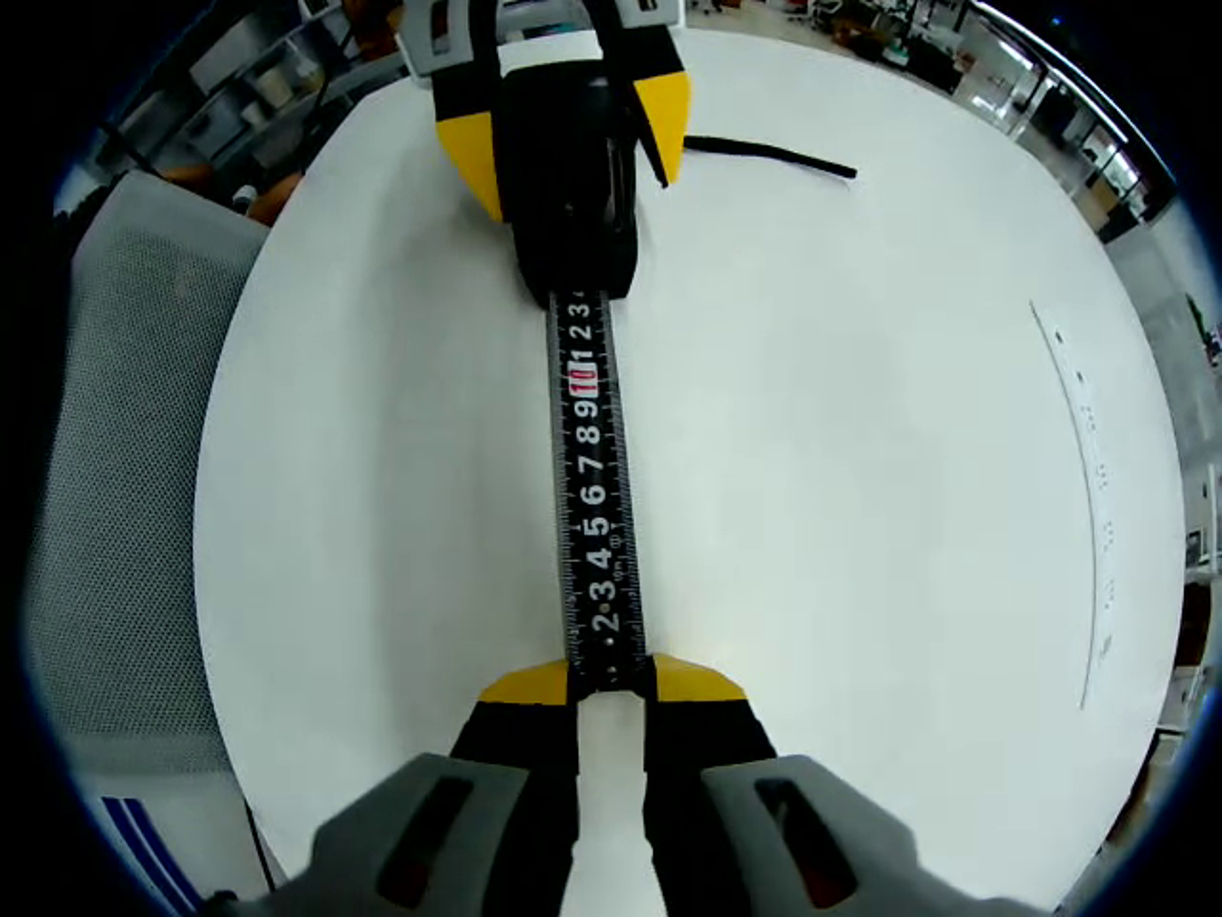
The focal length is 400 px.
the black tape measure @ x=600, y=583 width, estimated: 0.023 m
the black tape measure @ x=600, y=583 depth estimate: 0.119 m
